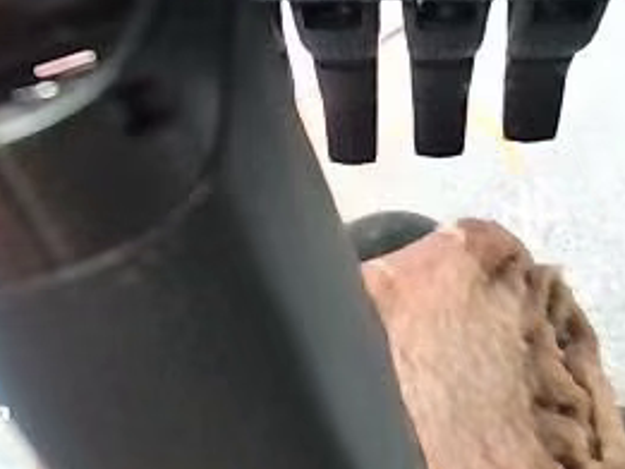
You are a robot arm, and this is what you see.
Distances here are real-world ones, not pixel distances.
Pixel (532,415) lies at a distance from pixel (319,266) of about 10.3 centimetres.
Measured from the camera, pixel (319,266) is 6.9 centimetres away.
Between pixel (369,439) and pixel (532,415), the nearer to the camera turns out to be pixel (369,439).
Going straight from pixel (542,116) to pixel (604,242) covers 53.5 centimetres.
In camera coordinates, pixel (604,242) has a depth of 62.5 centimetres.
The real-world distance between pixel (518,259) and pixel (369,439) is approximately 10.8 centimetres.
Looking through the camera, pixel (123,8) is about 5.4 centimetres away.
